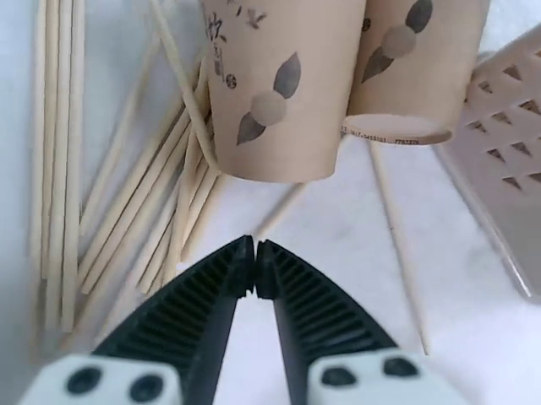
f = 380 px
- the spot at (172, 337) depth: 8.9 cm
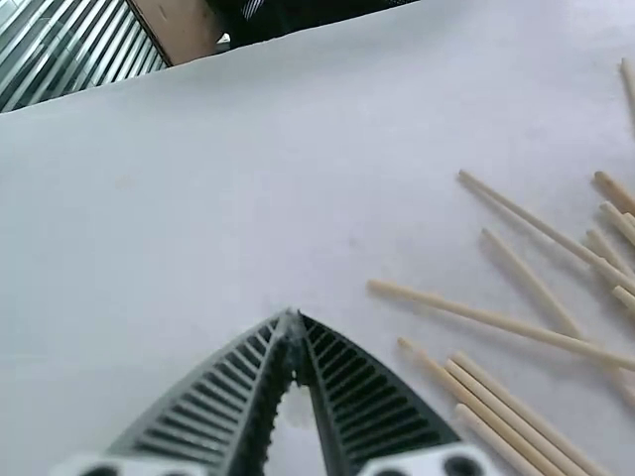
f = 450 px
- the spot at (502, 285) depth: 21.8 cm
